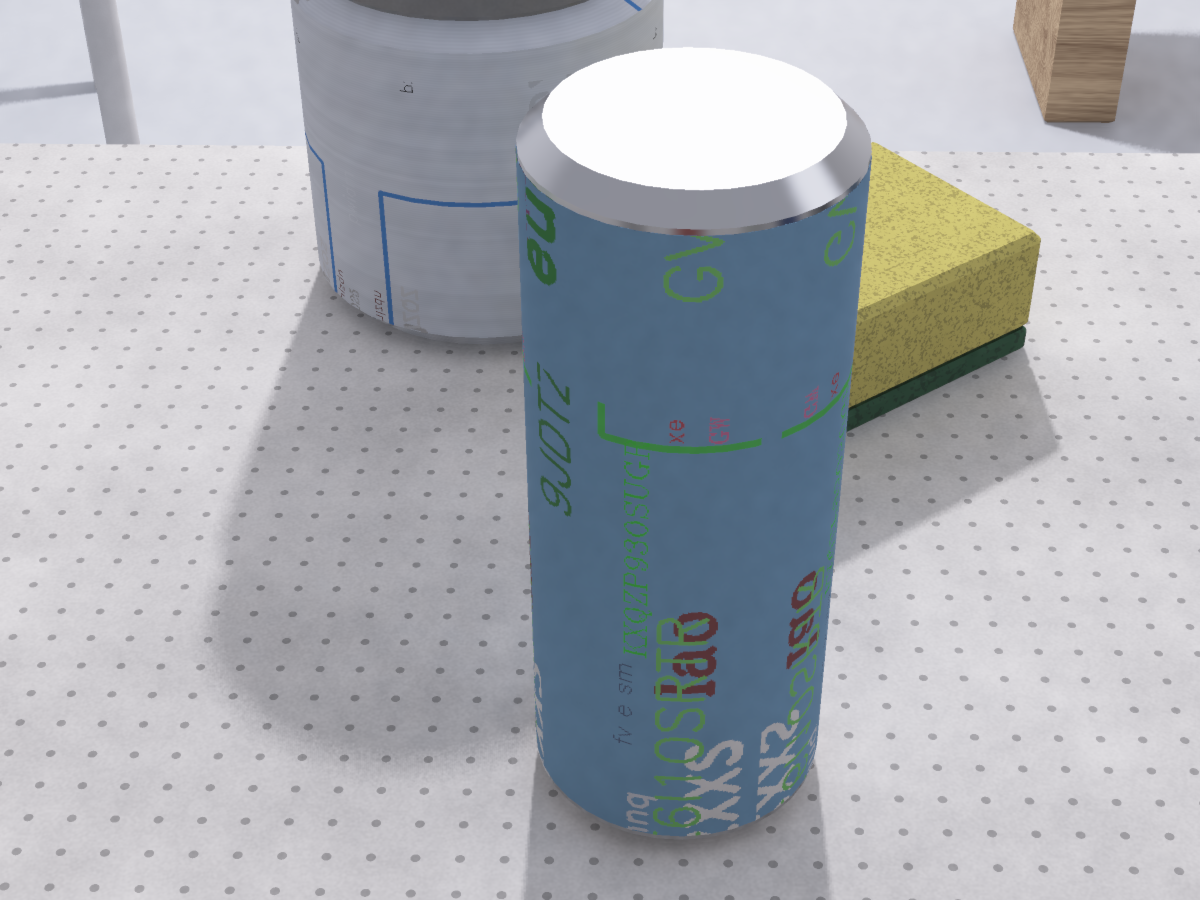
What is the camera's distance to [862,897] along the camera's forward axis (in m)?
0.333

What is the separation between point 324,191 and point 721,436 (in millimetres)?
206

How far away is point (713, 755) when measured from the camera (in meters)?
0.326

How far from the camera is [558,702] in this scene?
0.333 m

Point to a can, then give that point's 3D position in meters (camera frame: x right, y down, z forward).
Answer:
(685, 426), at (0.013, -0.004, 0.283)

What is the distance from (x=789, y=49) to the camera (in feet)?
6.736

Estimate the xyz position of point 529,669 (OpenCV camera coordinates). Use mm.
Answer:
(-14, 44, 379)

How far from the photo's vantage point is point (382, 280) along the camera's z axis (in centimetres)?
46.1

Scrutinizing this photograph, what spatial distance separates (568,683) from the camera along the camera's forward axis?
0.327 meters

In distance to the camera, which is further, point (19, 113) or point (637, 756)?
point (19, 113)

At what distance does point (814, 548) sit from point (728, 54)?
81 mm

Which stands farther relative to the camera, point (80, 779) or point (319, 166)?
point (319, 166)

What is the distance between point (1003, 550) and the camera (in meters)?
0.407

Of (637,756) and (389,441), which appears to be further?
(389,441)

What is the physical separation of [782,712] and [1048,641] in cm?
8.3

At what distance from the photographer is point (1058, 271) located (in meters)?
0.497

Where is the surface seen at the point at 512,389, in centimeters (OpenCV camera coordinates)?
(-2.1, -1.5, 45.5)

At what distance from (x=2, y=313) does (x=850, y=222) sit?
0.920 ft
